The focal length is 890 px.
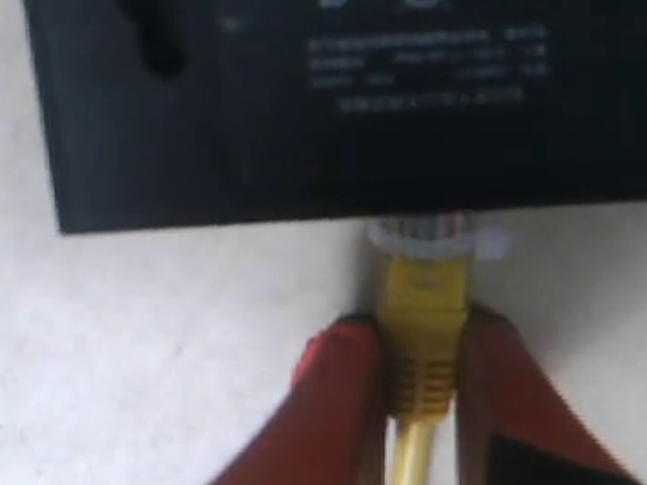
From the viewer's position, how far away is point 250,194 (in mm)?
93

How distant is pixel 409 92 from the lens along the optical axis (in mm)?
88

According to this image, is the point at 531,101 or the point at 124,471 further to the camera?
the point at 124,471

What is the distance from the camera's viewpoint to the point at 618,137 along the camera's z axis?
88 millimetres

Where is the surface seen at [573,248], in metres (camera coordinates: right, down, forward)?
(0.035, 0.001, 0.125)

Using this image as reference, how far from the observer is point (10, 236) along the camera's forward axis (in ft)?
0.42

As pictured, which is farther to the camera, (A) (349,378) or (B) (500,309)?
(B) (500,309)

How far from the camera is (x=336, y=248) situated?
126 mm

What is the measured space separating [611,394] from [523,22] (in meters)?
0.07

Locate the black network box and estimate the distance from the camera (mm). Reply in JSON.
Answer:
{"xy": [416, 66], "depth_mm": 87}

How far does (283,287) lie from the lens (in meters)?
0.13

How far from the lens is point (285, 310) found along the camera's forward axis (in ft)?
0.43

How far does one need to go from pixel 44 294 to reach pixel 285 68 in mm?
60

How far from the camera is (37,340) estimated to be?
133 mm

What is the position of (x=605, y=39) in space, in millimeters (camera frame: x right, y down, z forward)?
(28, -20, 84)

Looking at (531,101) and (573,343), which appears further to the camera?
(573,343)
